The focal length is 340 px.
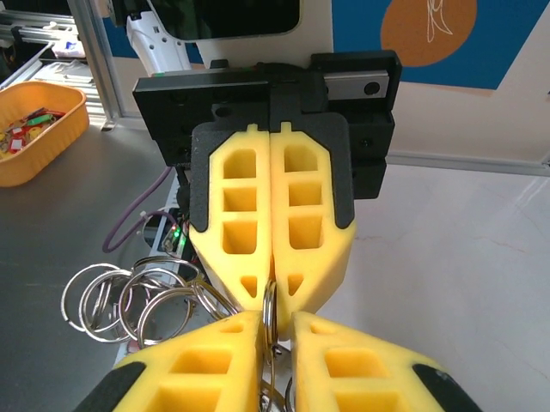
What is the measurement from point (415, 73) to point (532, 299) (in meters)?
0.443

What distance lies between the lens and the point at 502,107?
0.711 meters

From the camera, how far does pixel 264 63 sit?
0.135m

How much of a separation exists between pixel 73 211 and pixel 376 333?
0.498m

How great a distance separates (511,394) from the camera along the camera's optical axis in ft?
1.344

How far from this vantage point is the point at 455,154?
0.805m

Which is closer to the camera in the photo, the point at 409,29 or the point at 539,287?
the point at 539,287

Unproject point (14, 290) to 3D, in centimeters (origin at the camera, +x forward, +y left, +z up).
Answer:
(44.6, 34.5, -11.3)

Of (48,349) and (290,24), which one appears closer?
(290,24)

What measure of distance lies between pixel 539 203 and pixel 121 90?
866 mm

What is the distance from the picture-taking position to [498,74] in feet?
2.153

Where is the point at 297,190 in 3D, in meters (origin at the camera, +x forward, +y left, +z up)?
(0.108, -0.008, 0.005)

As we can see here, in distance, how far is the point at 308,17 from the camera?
0.111 metres

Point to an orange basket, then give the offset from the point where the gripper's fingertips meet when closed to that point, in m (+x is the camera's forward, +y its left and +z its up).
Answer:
(47,150), offset (0.492, 0.396, 0.131)

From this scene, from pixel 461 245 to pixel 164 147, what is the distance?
0.563 m

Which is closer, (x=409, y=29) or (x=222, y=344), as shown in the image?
(x=222, y=344)

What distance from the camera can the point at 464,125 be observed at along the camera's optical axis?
74.6 centimetres

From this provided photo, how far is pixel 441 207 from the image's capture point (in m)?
0.621
